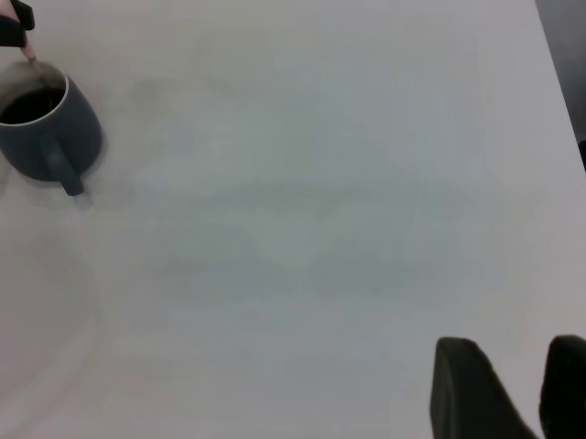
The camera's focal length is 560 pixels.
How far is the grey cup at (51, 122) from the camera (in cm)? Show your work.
Actual size ≈ 10.8 cm
Edge pixels: (51, 65), (51, 181)
Apparent size = 181 − 65 = 116 px
Depth = focal length × actual size ÷ apparent size = 560 × 10.8 ÷ 116 = 52.1 cm
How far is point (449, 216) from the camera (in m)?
0.536
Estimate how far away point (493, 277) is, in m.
0.506
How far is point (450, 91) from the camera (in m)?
0.614
